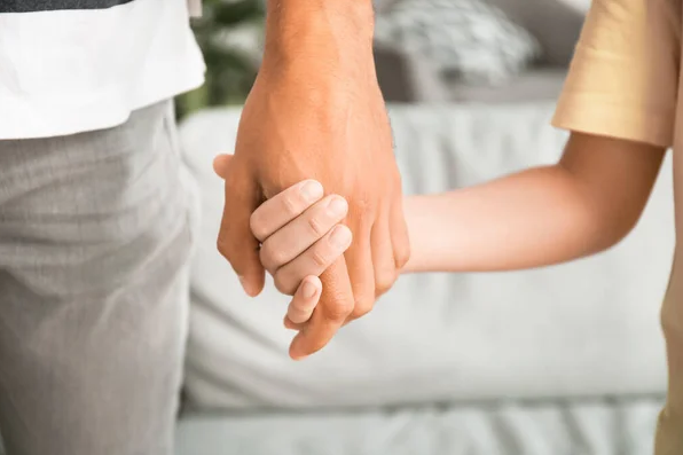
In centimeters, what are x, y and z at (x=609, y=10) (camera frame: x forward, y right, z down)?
(66, 22, -18)

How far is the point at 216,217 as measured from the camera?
1276 mm

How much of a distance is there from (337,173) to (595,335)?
803 mm

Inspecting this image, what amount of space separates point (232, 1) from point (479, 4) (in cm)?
111

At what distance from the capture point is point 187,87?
0.76 meters

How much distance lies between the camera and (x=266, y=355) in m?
1.25

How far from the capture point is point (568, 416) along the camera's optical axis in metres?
1.25

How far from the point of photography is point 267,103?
0.60 meters

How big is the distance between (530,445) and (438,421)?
147 millimetres

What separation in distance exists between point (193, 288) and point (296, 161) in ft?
2.36

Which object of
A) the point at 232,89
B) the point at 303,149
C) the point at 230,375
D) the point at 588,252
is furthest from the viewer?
the point at 232,89

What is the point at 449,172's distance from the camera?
1.35 metres

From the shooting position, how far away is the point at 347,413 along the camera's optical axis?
4.17ft

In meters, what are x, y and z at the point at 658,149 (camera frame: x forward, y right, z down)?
(0.70, 0.28, -0.07)

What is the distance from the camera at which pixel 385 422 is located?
125 cm

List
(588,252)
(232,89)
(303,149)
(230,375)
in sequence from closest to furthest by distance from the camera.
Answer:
(303,149)
(588,252)
(230,375)
(232,89)

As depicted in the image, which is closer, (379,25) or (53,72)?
(53,72)

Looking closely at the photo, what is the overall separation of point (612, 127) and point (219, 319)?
2.48 ft

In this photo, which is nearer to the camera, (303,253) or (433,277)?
(303,253)

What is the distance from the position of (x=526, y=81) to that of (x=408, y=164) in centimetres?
162

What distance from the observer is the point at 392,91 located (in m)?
2.37

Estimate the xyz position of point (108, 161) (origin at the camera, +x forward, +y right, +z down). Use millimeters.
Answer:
(699, -208, -59)

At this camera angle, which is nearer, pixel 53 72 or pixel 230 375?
pixel 53 72
